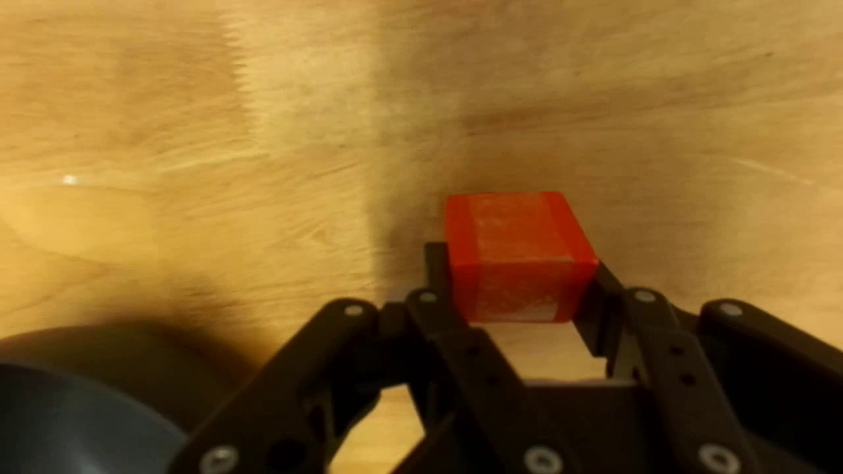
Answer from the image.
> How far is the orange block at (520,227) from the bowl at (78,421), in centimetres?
About 24.5 cm, straight-line.
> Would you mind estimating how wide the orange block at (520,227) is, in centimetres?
I'd put it at 4.2 cm.
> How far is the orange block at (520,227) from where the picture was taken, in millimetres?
Roughly 148 mm from the viewpoint.
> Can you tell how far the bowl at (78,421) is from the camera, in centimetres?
24.5 cm, roughly.
